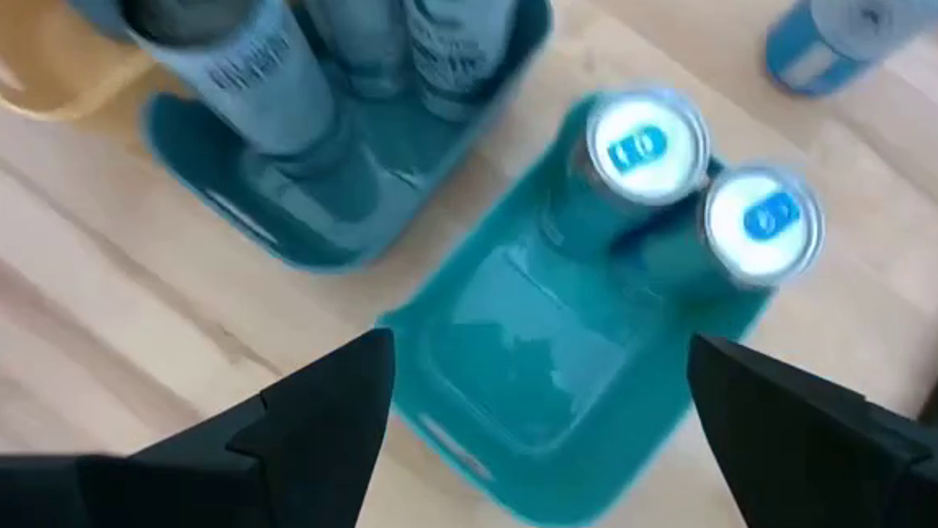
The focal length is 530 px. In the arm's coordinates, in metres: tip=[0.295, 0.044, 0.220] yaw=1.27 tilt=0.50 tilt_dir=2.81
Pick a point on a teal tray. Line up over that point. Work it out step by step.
Teal tray: pixel (525, 368)
Spot straight below the gripper: (504, 335)
Error right in the image ≈ 0.013 m
Error up in the image ≈ -0.021 m
Image right, in the arm's axes = (cos(yaw), sin(yaw)) = (cos(1.27), sin(1.27)) = (0.296, 0.955)
Image up, in the arm's axes = (-sin(yaw), cos(yaw)) = (-0.955, 0.296)
Move = error right × image right + error up × image up = 0.013 × (0.296, 0.955) + (-0.021) × (-0.955, 0.296) = (0.024, 0.006) m
Target = tip + move = (0.295, 0.044) + (0.024, 0.006) = (0.319, 0.050) m
Distance to move = √(0.024² + 0.006²) = 0.025 m
Lined up before moving (within 0.02 m)? 0.025 ≥ 0.02, so no
